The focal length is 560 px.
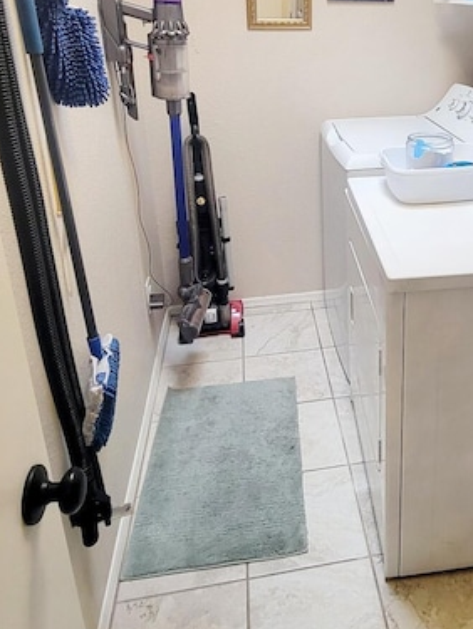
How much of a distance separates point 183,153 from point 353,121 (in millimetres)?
780

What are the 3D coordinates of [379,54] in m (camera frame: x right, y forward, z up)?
(0.66, 2.37, 1.21)

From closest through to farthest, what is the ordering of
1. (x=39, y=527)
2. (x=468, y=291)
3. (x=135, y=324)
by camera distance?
(x=39, y=527), (x=468, y=291), (x=135, y=324)

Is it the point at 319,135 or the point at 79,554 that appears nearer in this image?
the point at 79,554

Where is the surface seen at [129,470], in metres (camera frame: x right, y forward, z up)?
(-0.31, 2.11, -0.46)

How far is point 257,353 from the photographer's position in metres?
2.72

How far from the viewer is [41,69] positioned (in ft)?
3.78

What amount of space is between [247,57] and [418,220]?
1.34 meters

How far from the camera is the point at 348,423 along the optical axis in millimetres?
2240

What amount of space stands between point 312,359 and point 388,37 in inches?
59.9

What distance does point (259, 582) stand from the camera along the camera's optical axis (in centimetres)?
181

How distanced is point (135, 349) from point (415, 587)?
1171 mm

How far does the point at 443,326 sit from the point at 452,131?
122 centimetres

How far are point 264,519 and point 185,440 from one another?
473 millimetres

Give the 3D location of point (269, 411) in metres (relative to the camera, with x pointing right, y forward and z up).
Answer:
(0.15, 2.37, -0.34)

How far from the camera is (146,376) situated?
2.42 metres

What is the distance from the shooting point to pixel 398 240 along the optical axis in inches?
56.0

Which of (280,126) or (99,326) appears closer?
(99,326)

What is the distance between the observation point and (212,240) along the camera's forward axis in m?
2.61

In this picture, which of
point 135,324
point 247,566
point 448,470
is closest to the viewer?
point 448,470

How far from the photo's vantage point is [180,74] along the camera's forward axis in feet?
6.44

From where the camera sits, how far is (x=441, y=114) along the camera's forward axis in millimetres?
2287
